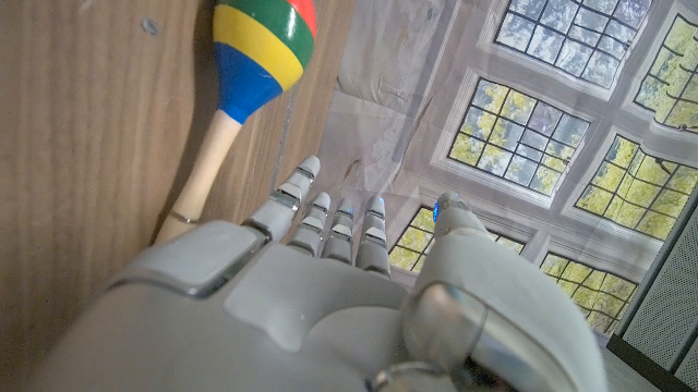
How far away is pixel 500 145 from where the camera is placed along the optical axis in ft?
1.777

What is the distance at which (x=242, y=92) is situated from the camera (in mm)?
142

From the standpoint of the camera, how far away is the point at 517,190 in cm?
56.5

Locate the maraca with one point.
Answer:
[251,60]

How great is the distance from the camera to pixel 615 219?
59.9cm

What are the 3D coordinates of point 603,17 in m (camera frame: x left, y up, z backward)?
(-0.505, 0.348, -0.489)

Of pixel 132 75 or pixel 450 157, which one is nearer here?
pixel 132 75

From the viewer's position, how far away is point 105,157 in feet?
0.351

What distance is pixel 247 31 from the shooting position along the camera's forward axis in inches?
5.05

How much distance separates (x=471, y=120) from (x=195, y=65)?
1.756ft

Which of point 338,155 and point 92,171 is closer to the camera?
point 92,171

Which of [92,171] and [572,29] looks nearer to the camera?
[92,171]

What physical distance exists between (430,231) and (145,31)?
579mm

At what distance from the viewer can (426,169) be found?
0.561 m

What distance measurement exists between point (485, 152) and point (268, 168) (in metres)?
0.478

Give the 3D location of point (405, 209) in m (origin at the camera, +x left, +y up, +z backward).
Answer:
(-0.125, -0.011, -0.581)

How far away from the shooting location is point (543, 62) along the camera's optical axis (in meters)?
0.506

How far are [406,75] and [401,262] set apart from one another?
407 mm
